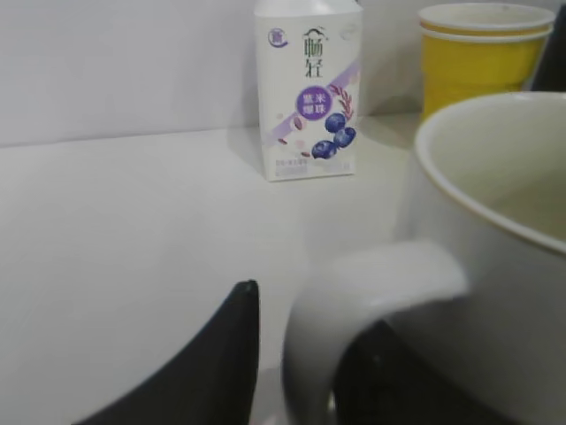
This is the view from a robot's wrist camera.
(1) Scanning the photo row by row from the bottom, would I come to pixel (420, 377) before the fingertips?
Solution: yes
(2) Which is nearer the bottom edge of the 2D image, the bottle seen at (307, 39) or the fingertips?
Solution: the fingertips
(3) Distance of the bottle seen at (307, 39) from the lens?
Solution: around 22.1 centimetres
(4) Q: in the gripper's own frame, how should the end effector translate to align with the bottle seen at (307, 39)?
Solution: 0.9 centimetres right and 6.8 centimetres up
